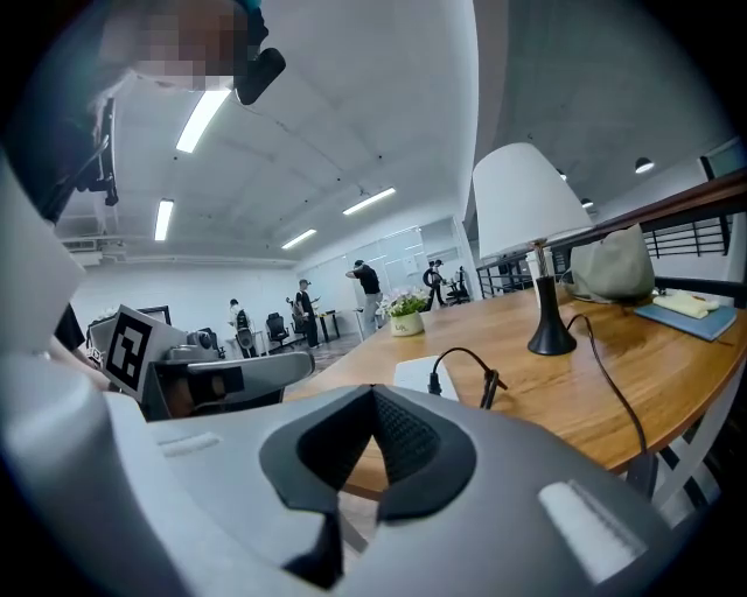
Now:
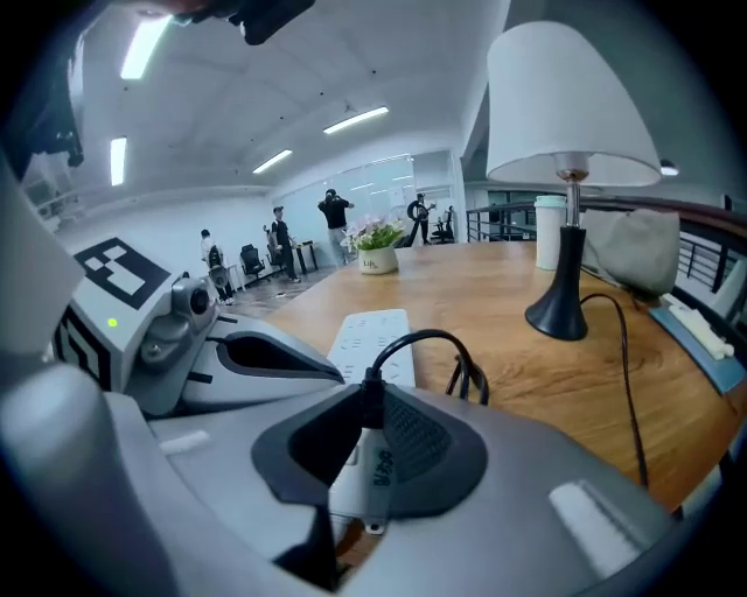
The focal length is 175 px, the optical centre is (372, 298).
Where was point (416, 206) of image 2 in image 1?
[430, 274]
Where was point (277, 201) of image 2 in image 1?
[302, 274]
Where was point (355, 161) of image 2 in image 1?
[370, 237]
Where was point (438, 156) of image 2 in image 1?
[442, 224]
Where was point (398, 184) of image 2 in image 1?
[410, 253]
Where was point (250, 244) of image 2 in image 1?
[276, 312]
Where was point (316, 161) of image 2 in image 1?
[337, 238]
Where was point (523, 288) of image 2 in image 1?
[527, 328]
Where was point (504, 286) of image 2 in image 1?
[512, 329]
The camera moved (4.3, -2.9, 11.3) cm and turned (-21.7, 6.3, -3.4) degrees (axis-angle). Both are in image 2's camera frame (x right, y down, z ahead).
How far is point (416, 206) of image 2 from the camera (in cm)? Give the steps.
In image 1: (430, 274)
Lens distortion: small
Without the rotation = (430, 274) rotated by (21.7, -6.3, 3.4) degrees = (419, 205)
Parallax in x = 419 - 416 = 3 px, too small to triangulate
Depth by eye ≈ 140.0 cm
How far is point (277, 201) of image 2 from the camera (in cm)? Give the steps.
In image 1: (302, 274)
Lens distortion: too large to triangulate
Depth by eye ≈ 428.9 cm
